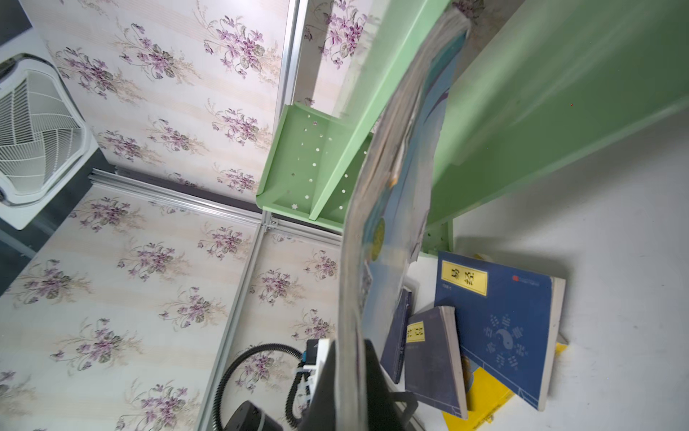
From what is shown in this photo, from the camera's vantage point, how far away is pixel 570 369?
247 mm

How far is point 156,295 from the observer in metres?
0.741

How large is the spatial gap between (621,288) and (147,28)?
2.848 feet

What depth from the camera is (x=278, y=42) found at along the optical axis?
0.517 m

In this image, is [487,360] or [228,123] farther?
[228,123]

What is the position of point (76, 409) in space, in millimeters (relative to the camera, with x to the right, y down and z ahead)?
(-627, 425, 584)

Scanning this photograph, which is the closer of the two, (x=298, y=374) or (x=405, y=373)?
(x=298, y=374)

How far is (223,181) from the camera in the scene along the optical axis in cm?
89.6

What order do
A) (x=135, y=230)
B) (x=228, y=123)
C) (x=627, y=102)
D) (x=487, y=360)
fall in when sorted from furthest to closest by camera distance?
(x=135, y=230) → (x=228, y=123) → (x=487, y=360) → (x=627, y=102)

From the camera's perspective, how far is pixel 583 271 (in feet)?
0.840

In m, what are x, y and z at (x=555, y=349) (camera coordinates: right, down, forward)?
(0.218, 0.130, 0.248)

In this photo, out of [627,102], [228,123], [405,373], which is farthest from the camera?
[228,123]

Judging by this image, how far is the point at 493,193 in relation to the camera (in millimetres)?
235

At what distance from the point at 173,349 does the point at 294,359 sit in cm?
34.2

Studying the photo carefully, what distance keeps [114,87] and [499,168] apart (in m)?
0.899

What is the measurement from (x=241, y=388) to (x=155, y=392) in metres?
0.206

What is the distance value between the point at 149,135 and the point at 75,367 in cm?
60.1

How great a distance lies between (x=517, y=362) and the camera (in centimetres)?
27.4

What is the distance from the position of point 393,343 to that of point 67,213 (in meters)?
1.056

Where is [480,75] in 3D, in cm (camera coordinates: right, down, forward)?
(16.5, -15.9, 29.1)

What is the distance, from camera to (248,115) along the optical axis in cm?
67.0

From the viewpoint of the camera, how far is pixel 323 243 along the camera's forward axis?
1.016m
